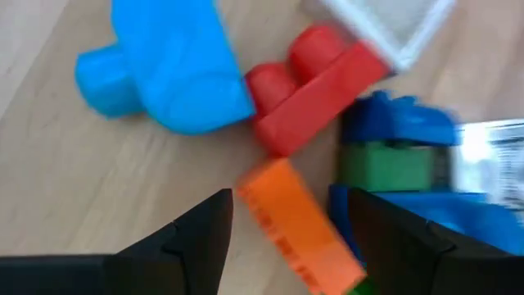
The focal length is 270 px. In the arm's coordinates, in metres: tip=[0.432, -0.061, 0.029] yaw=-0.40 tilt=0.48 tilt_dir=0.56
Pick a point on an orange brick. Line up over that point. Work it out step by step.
Orange brick: pixel (299, 225)
Where the gripper would land: (288, 196)
Offset right in the image ≈ 0.004 m
Offset up in the image ≈ -0.012 m
Image right, in the arm's axes = (cos(yaw), sin(yaw)) = (cos(-0.40), sin(-0.40)) = (0.921, -0.389)
Image up, in the arm's axes = (-sin(yaw), cos(yaw)) = (0.389, 0.921)
Move = offset right × image right + offset up × image up = 0.004 × (0.921, -0.389) + (-0.012) × (0.389, 0.921) = (-0.001, -0.013) m
Goal = tip + move = (0.432, -0.061) + (-0.001, -0.013) = (0.431, -0.074) m
Distance to move = √((-0.001)² + (-0.013)²) = 0.013 m
Lined up already (within 0.02 m)? 0.013 < 0.02, so yes
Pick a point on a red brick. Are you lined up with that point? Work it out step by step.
Red brick: pixel (315, 86)
Where the gripper would land: (288, 196)
Offset right in the image ≈ 0.013 m
Offset up in the image ≈ 0.047 m
Image right, in the arm's axes = (cos(yaw), sin(yaw)) = (cos(-0.40), sin(-0.40)) = (0.921, -0.389)
Image up, in the arm's axes = (-sin(yaw), cos(yaw)) = (0.389, 0.921)
Move = offset right × image right + offset up × image up = 0.013 × (0.921, -0.389) + 0.047 × (0.389, 0.921) = (0.030, 0.038) m
Goal = tip + move = (0.432, -0.061) + (0.030, 0.038) = (0.462, -0.023) m
Distance to move = √(0.030² + 0.038²) = 0.048 m
Lined up (within 0.02 m)? 0.048 ≥ 0.02, so no
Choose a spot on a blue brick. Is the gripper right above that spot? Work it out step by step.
Blue brick: pixel (168, 70)
Where the gripper would land: (288, 196)
Offset right in the image ≈ -0.048 m
Offset up in the image ≈ 0.048 m
Image right, in the arm's axes = (cos(yaw), sin(yaw)) = (cos(-0.40), sin(-0.40)) = (0.921, -0.389)
Image up, in the arm's axes = (-sin(yaw), cos(yaw)) = (0.389, 0.921)
Move = offset right × image right + offset up × image up = -0.048 × (0.921, -0.389) + 0.048 × (0.389, 0.921) = (-0.026, 0.063) m
Goal = tip + move = (0.432, -0.061) + (-0.026, 0.063) = (0.406, 0.002) m
Distance to move = √((-0.026)² + 0.063²) = 0.068 m
Lined up (within 0.02 m)? 0.068 ≥ 0.02, so no
